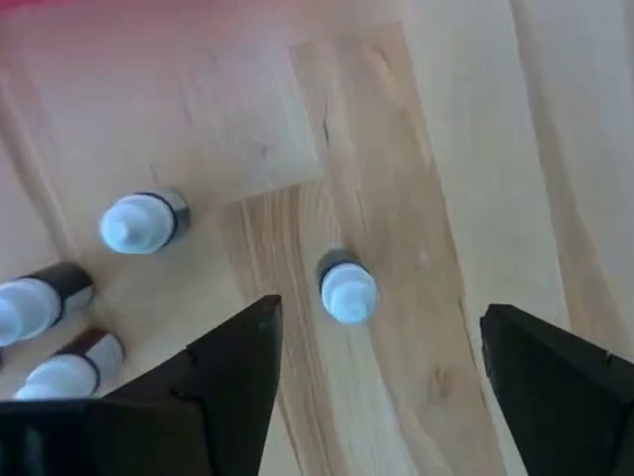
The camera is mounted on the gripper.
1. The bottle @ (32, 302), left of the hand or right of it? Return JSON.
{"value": "left"}
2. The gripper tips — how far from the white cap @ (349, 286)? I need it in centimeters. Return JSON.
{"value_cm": 2.3}
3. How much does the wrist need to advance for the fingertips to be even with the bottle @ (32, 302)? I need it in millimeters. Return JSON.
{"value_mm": 13}
